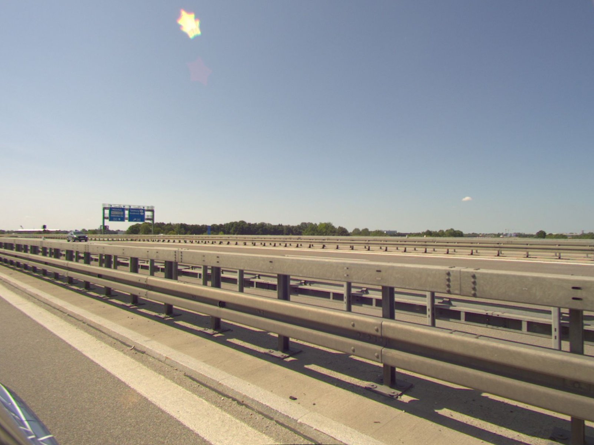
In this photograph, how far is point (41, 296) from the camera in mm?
7889

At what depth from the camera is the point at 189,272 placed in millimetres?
8881

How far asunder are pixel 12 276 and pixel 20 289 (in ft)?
10.6

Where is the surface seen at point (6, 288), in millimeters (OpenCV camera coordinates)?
(-7319, 1633, 9613)

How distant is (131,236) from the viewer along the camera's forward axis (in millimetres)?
56874

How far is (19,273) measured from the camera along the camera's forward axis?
12.6m

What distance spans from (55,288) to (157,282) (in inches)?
143

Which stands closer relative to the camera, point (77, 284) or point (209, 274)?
point (209, 274)

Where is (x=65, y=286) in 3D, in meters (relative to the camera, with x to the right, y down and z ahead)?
(-5.68, 1.54, 9.31)

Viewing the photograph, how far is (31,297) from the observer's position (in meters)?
8.24

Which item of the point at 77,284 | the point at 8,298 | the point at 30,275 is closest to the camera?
the point at 8,298

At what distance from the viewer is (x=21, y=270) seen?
13190mm

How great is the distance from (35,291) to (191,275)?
3443 millimetres

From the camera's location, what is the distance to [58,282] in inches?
397

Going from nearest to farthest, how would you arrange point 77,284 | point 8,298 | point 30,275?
point 8,298, point 77,284, point 30,275

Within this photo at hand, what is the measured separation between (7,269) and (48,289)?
7.24 m

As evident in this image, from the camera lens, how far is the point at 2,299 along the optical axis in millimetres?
8189

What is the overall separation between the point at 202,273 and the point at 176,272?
1152 mm

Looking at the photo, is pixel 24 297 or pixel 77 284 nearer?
pixel 24 297

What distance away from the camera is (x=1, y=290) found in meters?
9.44

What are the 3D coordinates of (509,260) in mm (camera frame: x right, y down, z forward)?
(10206, 1772, 17425)

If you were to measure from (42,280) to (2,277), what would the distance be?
2.05 metres
